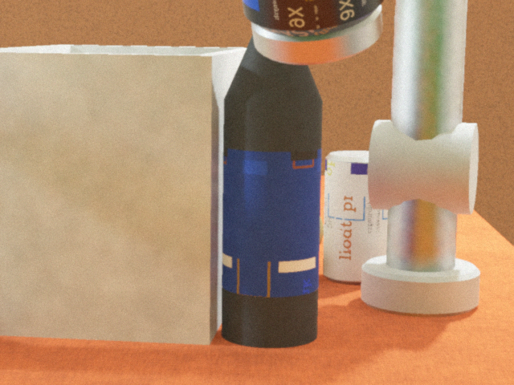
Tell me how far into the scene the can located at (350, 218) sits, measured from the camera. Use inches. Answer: 41.7
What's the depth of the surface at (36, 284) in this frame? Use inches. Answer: 34.4
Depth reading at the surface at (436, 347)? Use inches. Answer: 34.1
